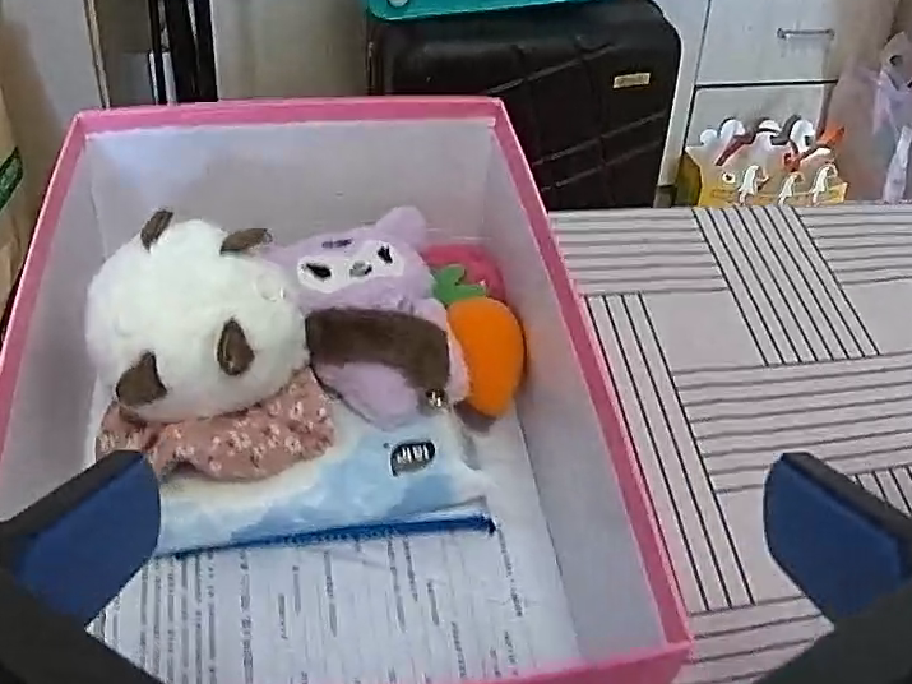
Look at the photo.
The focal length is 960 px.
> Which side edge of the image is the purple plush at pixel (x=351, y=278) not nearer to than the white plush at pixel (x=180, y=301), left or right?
left
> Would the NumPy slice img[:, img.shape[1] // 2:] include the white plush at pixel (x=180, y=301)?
no
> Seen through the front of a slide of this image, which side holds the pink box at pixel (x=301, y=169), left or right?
left
